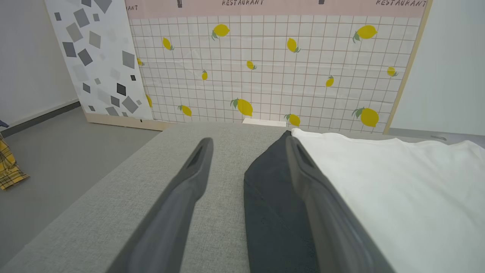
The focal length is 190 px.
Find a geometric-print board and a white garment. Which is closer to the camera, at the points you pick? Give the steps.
Geometric-print board: at (199, 75), depth ≈ 93.8 cm
White garment: at (410, 185), depth ≈ 25.1 cm
Depths: 25.1 < 93.8
Closer to the camera: white garment
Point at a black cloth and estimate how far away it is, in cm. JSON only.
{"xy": [282, 252], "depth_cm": 18.1}
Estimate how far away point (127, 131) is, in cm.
120.1
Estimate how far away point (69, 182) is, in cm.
81.9
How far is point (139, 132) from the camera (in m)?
1.18
